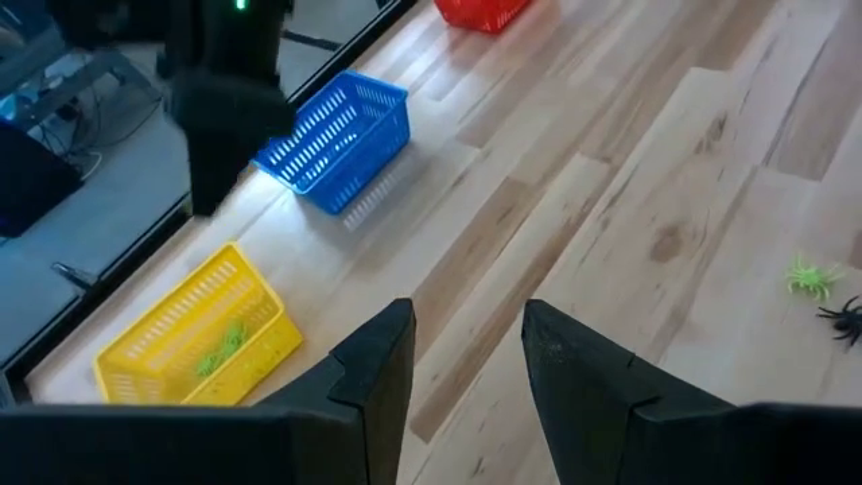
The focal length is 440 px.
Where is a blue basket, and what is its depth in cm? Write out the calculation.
Location: (301, 160)
Edge pixels: (294, 191), (390, 85)
Size in pixels = sqrt((390 - 294)^2 + (191 - 85)^2) = 143 px
True size ≈ 16.2 cm
Distance from the camera = focal length * true size / size in pixels = 440 * 16.2 / 143 = 49.8 cm
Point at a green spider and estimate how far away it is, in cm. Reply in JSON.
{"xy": [812, 280], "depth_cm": 28.6}
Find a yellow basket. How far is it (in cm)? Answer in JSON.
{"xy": [148, 364], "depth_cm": 39.3}
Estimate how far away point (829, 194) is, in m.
0.32
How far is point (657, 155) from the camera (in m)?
0.38
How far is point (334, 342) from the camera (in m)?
0.37
